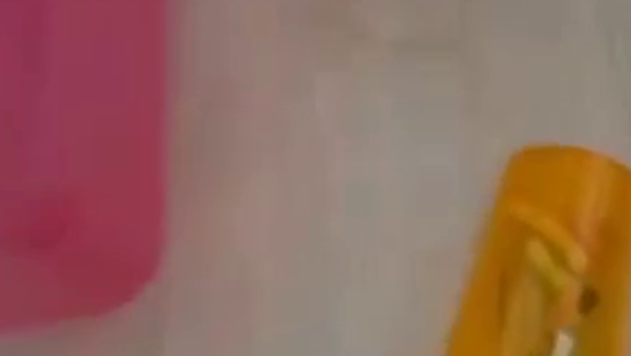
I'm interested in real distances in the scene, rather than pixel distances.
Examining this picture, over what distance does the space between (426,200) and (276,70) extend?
0.07 meters

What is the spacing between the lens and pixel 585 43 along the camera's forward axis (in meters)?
0.23

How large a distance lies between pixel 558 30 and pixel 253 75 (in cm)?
10.3

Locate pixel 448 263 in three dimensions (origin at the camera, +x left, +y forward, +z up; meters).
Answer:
(-0.039, 0.207, -0.025)

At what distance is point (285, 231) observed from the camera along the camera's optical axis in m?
0.23

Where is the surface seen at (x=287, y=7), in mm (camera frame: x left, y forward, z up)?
(8, 268, 59)

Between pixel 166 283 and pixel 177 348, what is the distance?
0.070 ft

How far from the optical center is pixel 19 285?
20.3 cm

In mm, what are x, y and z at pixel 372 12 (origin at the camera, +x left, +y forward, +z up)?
(-21, 258, 56)

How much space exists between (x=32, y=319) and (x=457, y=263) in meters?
0.12

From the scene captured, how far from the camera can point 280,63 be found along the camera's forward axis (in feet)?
0.84

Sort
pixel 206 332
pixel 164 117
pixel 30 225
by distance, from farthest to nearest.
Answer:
1. pixel 164 117
2. pixel 206 332
3. pixel 30 225

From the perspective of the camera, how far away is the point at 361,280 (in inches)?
8.36

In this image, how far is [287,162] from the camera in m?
0.24

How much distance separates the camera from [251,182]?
238 mm

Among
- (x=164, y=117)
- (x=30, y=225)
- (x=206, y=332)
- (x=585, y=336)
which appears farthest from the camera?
(x=164, y=117)

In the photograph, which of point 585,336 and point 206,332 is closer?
point 585,336

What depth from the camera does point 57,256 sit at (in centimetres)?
19.0

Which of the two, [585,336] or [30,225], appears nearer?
[585,336]

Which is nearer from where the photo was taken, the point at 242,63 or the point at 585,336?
the point at 585,336

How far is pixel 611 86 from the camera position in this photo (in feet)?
0.72

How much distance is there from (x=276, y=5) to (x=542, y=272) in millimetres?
149

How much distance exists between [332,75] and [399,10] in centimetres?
3.3
